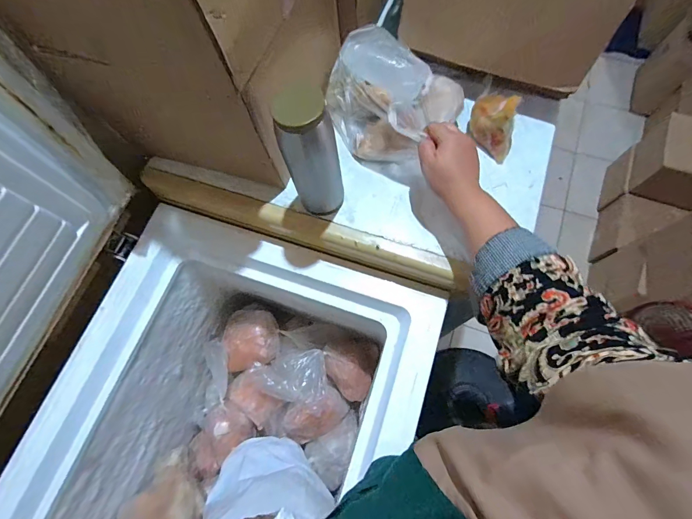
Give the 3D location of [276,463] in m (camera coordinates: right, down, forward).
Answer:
(-0.140, 0.413, 0.700)

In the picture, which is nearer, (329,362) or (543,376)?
(543,376)

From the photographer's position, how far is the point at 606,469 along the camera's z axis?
16.3 cm

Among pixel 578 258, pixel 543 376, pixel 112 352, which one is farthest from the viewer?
pixel 578 258

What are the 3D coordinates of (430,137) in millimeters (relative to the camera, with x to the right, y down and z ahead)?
(117, -169, 476)

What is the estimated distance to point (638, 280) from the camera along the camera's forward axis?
101.8 cm

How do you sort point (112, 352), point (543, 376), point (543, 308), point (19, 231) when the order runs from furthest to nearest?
point (112, 352) > point (19, 231) > point (543, 308) > point (543, 376)

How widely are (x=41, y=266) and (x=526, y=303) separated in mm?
615

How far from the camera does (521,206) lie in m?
0.55

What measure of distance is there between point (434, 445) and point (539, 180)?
0.46 m

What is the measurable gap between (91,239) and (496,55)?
0.70 metres

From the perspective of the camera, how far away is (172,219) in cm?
65.4

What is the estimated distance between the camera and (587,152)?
4.924 feet

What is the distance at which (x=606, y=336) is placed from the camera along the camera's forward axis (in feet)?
0.91

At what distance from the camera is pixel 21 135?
0.40 metres

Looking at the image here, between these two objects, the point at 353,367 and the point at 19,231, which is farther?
the point at 353,367

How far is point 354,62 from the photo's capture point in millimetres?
535

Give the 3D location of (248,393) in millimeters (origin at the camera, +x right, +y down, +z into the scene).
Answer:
(-239, 328, 847)

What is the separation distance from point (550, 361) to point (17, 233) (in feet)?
1.97

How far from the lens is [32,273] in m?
0.46

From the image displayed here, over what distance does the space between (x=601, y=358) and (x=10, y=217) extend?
0.62m

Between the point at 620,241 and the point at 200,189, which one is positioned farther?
the point at 620,241

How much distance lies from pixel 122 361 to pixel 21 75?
434 millimetres
